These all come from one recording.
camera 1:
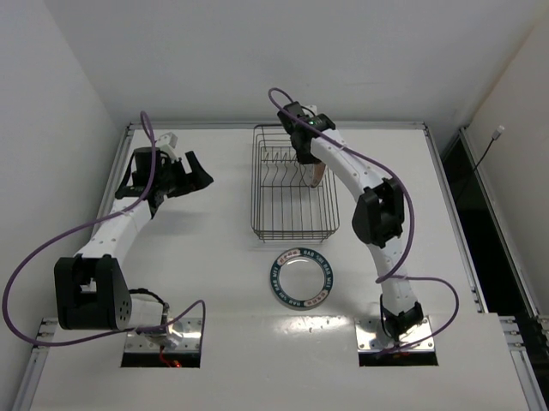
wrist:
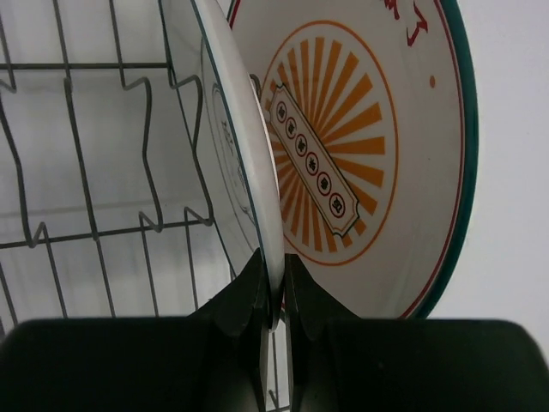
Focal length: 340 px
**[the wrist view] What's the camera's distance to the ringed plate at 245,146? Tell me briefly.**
Maybe 100 mm.

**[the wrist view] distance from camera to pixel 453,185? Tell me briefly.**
It's about 96 mm away.

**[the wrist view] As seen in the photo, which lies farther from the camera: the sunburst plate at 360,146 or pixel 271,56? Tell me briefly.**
pixel 271,56

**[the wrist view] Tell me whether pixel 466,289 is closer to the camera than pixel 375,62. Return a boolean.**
false

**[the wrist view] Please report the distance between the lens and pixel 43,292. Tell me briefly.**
Pixel 43,292 sits about 248 mm away.

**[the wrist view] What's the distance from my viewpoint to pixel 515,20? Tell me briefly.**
Maybe 308 mm.

